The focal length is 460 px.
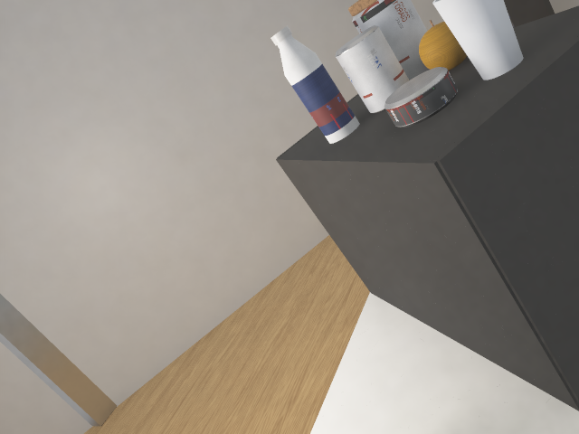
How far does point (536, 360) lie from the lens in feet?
1.765

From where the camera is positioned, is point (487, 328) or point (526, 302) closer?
point (526, 302)

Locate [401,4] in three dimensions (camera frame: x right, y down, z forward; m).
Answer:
(0.166, -0.316, 0.687)

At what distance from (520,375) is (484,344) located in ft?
0.187

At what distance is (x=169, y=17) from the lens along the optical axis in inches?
100.22

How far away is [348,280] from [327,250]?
0.489m

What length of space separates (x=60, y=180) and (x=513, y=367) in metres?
2.498

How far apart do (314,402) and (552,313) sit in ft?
4.711

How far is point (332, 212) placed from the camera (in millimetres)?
823

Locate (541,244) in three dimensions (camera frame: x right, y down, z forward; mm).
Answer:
(261, 29, 479)

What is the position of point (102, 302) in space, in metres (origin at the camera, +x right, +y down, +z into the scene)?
(-1.090, 0.499, 2.699)

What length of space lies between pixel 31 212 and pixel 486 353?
2.516 m

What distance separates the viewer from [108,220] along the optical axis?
8.636 ft

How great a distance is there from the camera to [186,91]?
2634 millimetres

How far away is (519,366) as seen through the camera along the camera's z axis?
0.594 metres

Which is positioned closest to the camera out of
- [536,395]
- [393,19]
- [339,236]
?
[536,395]

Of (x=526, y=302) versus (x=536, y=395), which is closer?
(x=526, y=302)

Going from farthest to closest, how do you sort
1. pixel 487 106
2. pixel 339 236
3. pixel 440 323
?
pixel 339 236 > pixel 440 323 > pixel 487 106

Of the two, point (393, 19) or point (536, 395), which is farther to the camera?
point (393, 19)

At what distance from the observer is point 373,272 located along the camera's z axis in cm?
87.2

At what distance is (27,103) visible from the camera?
7.963ft

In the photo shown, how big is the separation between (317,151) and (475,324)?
0.347 meters

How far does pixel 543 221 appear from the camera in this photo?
1.561ft
